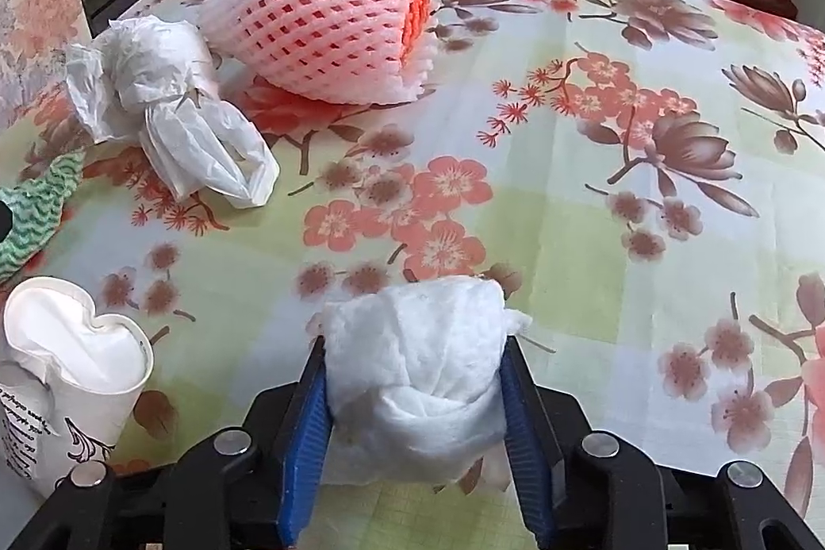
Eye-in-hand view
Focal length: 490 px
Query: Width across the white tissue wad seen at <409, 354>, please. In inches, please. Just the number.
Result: 1.5
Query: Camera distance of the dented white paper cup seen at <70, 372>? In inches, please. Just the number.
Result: 4.2
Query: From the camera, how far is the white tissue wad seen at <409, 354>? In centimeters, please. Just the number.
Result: 10.3
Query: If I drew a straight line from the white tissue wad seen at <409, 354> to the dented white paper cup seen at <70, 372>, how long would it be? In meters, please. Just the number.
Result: 0.094
